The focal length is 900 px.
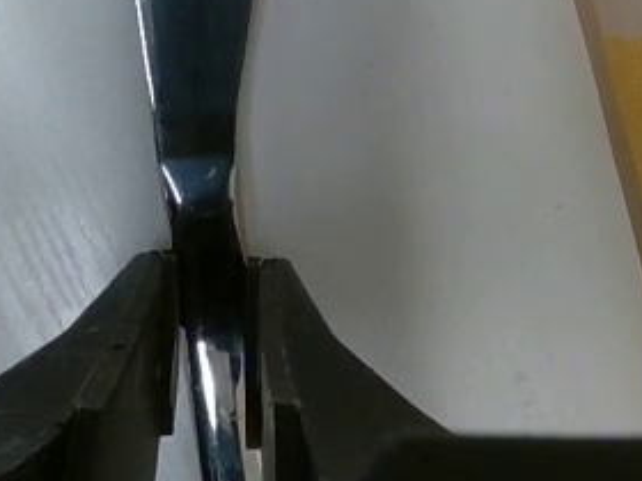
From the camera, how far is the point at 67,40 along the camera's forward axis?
13.2cm

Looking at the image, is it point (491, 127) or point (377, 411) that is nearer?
point (377, 411)

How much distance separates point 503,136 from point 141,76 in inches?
2.25

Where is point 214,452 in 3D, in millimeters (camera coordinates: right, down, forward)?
(-19, 36, 157)

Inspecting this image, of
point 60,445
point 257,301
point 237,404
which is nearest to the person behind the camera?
point 60,445

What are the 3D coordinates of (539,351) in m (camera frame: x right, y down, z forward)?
(0.037, 0.019, 0.158)

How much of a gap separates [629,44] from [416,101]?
0.03 metres

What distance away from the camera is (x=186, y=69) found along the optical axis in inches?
5.19

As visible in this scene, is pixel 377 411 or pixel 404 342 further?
pixel 404 342

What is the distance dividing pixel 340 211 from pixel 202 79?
0.03 m

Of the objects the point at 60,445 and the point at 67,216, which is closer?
the point at 60,445

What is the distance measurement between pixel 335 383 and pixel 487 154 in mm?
62

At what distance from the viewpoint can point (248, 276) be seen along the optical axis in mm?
143

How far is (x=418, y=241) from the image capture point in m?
0.15

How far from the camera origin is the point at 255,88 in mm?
137

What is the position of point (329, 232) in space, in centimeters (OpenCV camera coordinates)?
(0.1, -0.1, 14.7)

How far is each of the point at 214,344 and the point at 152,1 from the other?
5.7 cm

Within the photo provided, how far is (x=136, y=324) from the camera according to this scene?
111 millimetres

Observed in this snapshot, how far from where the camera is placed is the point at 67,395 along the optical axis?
3.47 inches

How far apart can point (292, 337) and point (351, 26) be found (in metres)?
0.05

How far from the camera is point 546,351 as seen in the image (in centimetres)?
15.8

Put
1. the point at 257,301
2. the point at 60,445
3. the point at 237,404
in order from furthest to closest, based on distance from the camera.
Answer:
the point at 237,404 → the point at 257,301 → the point at 60,445

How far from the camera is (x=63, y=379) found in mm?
92
